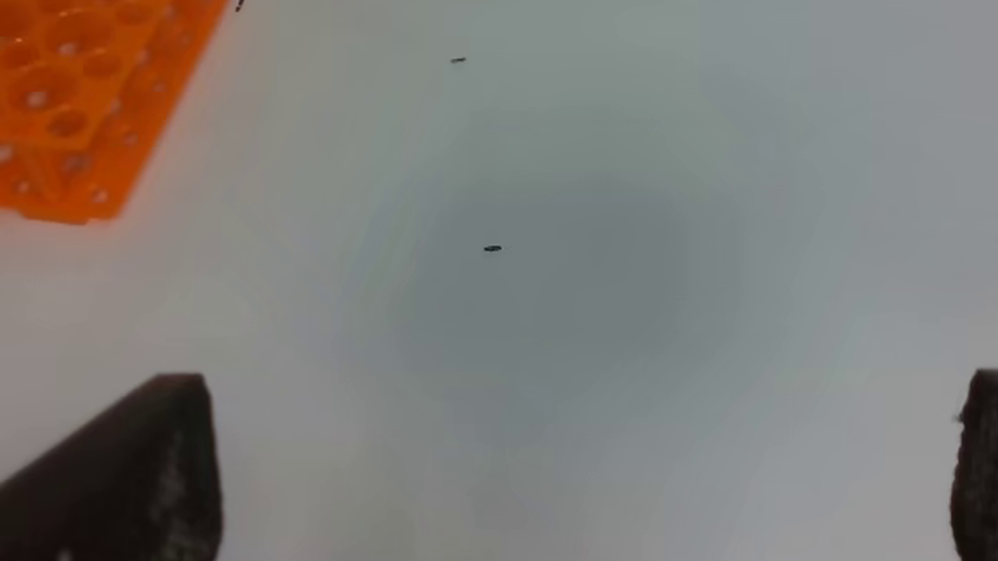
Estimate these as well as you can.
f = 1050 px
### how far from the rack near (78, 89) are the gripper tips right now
The rack near (78, 89) is 394 millimeters away.

